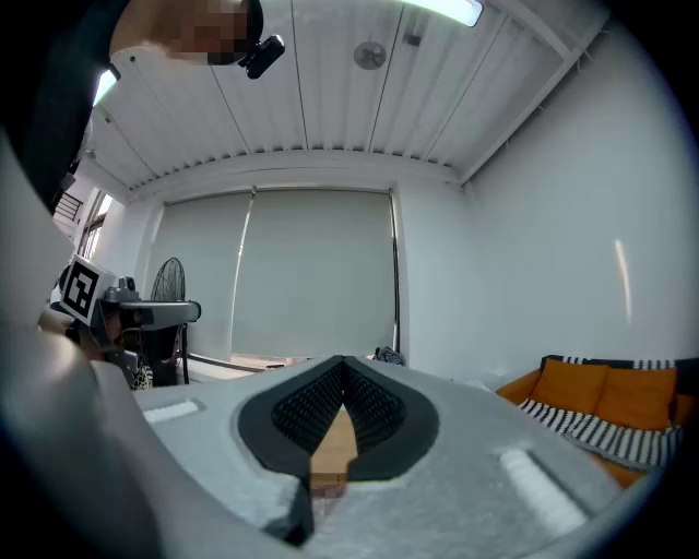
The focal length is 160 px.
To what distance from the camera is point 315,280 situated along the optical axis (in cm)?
164.8

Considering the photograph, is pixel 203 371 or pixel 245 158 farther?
pixel 245 158

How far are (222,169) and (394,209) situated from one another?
85.64 inches

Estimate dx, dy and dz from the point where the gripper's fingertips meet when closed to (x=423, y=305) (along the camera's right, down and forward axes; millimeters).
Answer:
(746, 228, 1384)

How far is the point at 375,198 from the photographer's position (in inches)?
74.82

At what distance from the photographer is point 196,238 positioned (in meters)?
1.582

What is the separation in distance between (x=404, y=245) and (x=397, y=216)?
39.9 centimetres

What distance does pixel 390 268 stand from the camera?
175.7 centimetres

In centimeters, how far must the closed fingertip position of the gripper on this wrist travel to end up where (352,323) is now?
156.4

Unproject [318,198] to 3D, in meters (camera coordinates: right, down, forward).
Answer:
(-0.330, -0.918, 1.822)

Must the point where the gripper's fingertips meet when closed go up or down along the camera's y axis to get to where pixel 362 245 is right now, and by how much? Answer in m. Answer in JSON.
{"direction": "up", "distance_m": 0.390}

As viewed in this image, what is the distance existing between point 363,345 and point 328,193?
174.9cm

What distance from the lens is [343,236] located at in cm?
176.5

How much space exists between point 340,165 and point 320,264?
44.44 inches

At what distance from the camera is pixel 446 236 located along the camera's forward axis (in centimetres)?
166.7

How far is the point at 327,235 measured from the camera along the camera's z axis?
68.81 inches

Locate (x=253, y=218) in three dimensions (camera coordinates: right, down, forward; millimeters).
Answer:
(-1063, -658, 1699)

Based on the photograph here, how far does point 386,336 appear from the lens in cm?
162.1

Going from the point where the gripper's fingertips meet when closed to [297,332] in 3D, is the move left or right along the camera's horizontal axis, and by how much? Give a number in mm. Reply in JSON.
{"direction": "left", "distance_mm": 472}

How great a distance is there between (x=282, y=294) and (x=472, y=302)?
6.652ft

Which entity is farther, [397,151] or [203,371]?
[397,151]

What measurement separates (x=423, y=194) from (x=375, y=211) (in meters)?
0.619

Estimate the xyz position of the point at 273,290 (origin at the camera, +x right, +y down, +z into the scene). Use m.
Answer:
(-0.735, 0.151, 1.583)

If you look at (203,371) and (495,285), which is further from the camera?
(495,285)

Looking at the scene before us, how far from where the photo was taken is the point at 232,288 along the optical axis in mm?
1537
